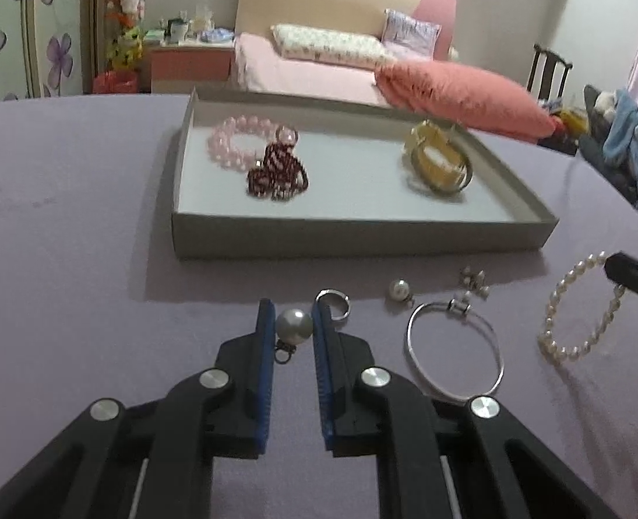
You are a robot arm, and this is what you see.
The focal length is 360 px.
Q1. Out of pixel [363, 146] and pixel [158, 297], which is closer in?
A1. pixel [158, 297]

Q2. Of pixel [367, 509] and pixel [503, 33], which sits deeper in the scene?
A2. pixel [503, 33]

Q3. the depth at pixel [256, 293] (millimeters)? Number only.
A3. 206

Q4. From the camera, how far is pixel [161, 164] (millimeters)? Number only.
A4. 276

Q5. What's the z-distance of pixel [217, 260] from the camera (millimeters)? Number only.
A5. 217

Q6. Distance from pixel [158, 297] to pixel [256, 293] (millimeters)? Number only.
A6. 57

